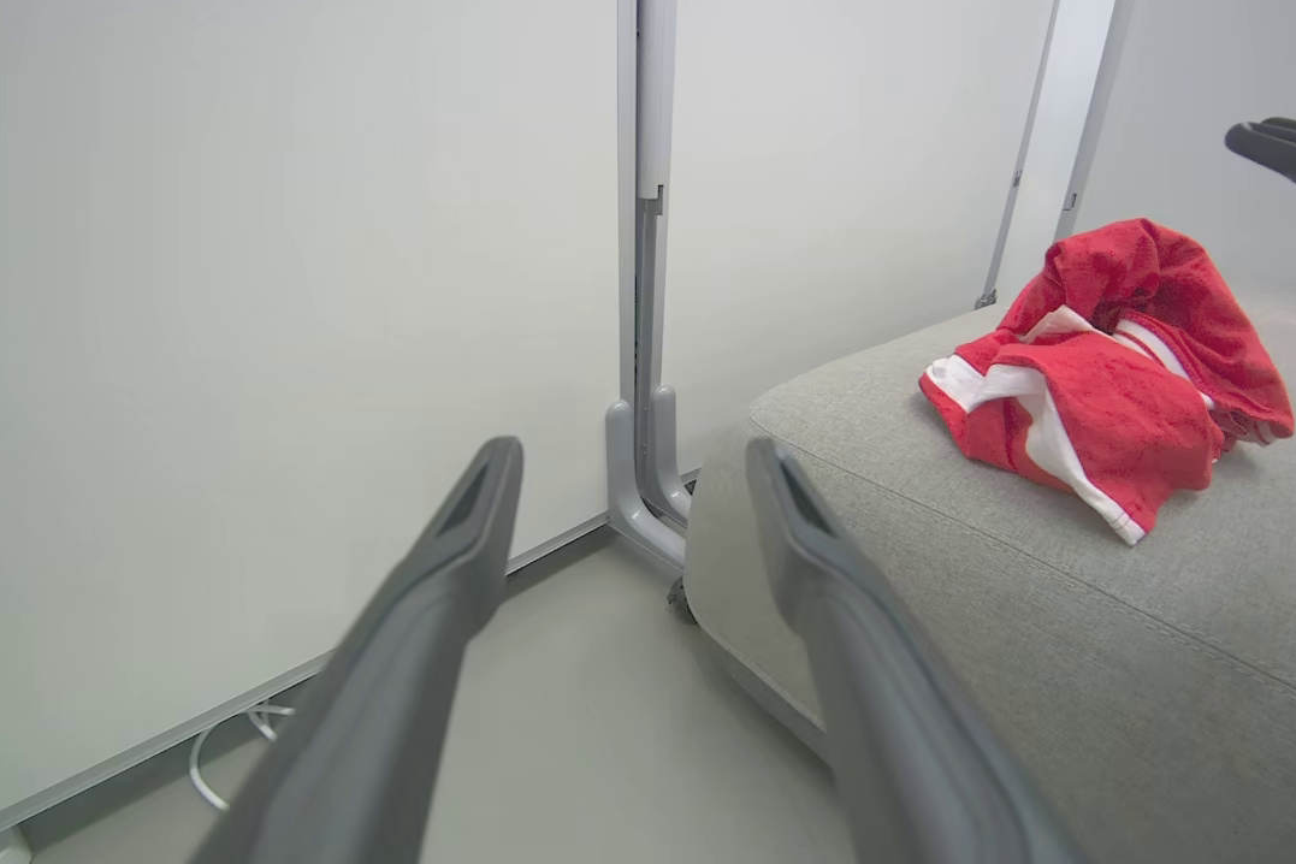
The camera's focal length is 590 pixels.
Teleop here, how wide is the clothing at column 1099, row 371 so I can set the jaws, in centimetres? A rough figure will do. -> The clothing at column 1099, row 371 is approximately 18 cm in width.
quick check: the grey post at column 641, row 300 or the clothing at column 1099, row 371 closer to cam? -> In the comparison between the grey post at column 641, row 300 and the clothing at column 1099, row 371, the closer to the camera is the clothing.
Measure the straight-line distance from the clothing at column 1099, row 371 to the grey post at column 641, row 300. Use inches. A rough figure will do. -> The distance of the clothing at column 1099, row 371 from the grey post at column 641, row 300 is about 20 in.
